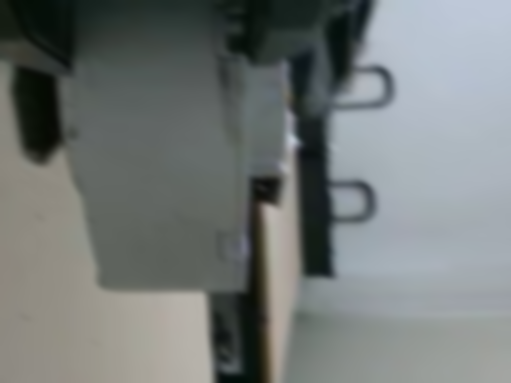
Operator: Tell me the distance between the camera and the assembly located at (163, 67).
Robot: About 3.6 inches.
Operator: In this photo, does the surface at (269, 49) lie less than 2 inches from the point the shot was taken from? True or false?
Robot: False.
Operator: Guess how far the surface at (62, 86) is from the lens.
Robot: About 3.9 inches.
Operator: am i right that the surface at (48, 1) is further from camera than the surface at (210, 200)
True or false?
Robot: False.
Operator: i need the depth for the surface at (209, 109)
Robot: About 3.7 inches.
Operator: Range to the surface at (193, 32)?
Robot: About 3.5 inches.
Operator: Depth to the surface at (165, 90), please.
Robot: About 3.6 inches.
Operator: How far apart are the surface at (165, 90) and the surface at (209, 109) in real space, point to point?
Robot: About 0.3 inches.
